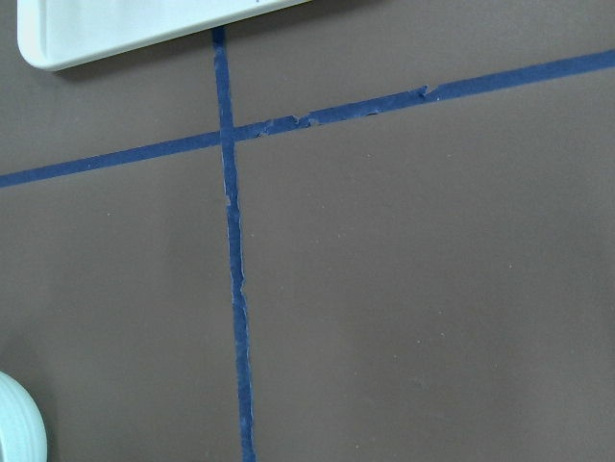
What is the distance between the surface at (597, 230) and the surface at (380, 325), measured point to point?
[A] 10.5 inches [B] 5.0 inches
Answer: B
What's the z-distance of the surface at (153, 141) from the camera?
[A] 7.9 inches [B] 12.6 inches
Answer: B
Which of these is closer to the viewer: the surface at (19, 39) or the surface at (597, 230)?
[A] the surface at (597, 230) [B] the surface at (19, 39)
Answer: A
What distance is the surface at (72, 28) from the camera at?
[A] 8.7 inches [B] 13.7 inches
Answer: B
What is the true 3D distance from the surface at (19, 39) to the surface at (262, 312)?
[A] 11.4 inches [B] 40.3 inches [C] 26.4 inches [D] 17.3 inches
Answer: A
